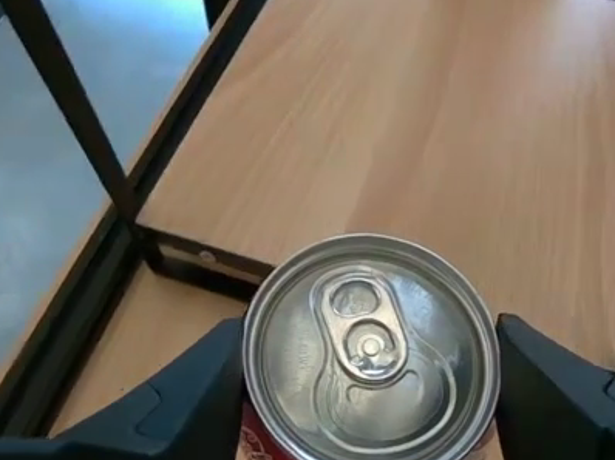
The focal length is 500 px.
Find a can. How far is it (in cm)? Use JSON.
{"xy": [370, 348], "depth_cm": 9.2}
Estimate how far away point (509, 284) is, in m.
0.19
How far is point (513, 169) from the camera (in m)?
0.21
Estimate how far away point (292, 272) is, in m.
0.10
